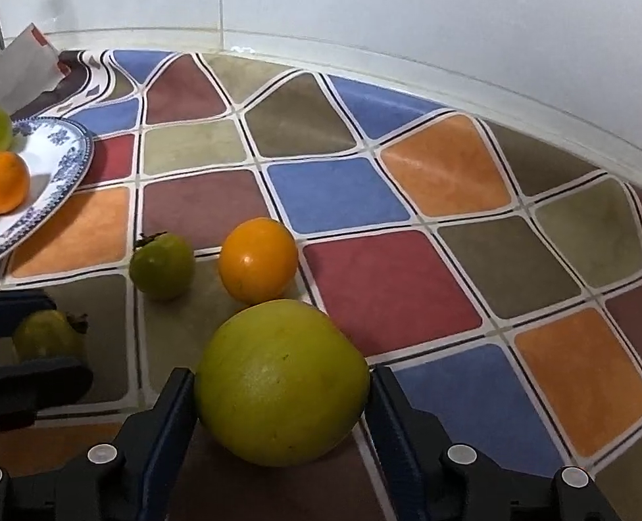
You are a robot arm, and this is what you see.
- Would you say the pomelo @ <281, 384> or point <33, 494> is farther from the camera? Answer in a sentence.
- Ranking the pomelo @ <281, 384> and point <33, 494> by depth, the farther comes out as the pomelo @ <281, 384>.
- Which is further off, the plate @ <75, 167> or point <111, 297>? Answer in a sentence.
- Between point <111, 297> and the plate @ <75, 167>, the one that lies farther from the camera is the plate @ <75, 167>.
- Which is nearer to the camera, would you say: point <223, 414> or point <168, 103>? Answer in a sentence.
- Of point <223, 414> and point <168, 103>, the shallower in depth is point <223, 414>.
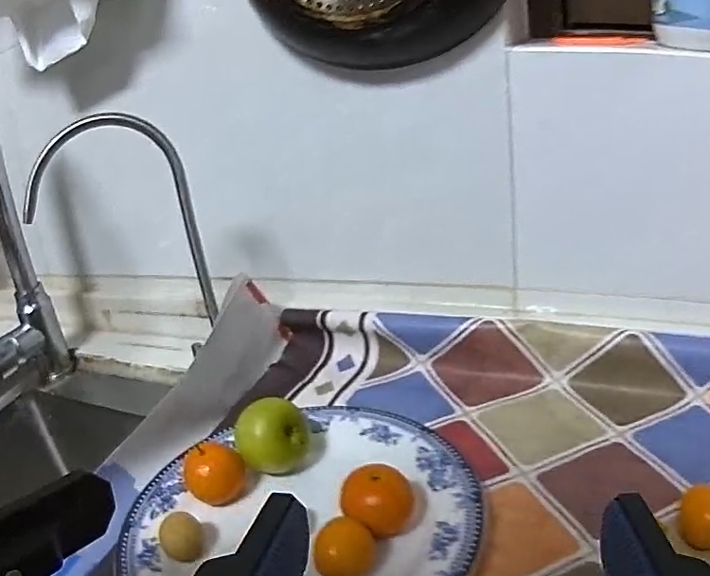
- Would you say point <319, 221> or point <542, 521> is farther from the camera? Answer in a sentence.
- Ranking point <319, 221> and point <542, 521> by depth, the farther comes out as point <319, 221>.
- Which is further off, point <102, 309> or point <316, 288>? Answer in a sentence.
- Between point <316, 288> and point <102, 309>, the one that lies farther from the camera is point <102, 309>.
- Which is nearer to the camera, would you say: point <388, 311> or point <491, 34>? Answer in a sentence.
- Of point <388, 311> and point <491, 34>, the shallower in depth is point <491, 34>.
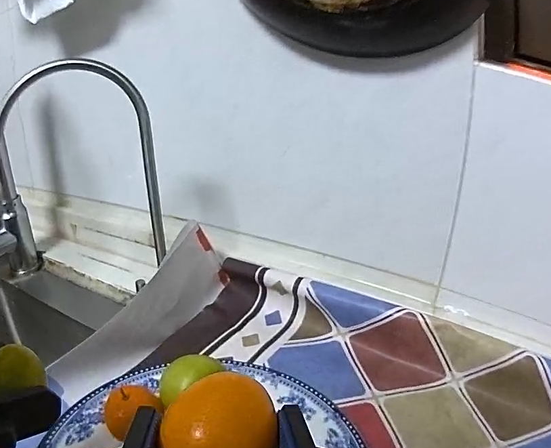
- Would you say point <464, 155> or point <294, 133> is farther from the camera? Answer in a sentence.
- Ranking point <464, 155> and point <294, 133> by depth, the farther comes out as point <294, 133>.
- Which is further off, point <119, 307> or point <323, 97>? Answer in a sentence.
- Between point <323, 97> and point <119, 307>, the one that lies farther from the camera is point <119, 307>.
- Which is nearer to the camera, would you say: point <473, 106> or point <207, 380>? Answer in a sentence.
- Of point <473, 106> and point <207, 380>, the shallower in depth is point <207, 380>.
